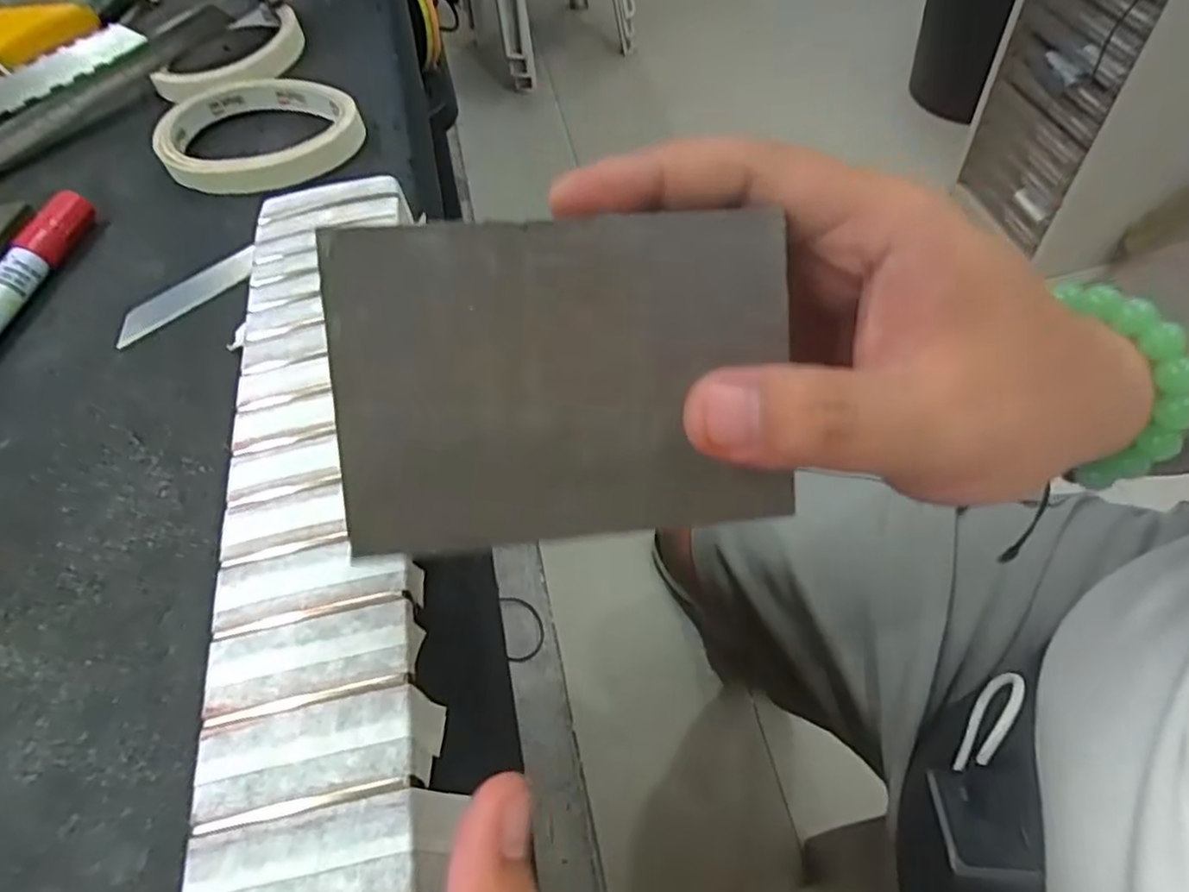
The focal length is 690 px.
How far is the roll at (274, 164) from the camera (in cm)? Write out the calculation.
Edges: (154, 154), (362, 118)
Physical size: about 10.4 cm
Size in pixels = sqrt((362 - 154)^2 + (154 - 118)^2) = 211 px
Distance = focal length * physical size / size in pixels = 690 * 10.4 / 211 = 34.0 cm
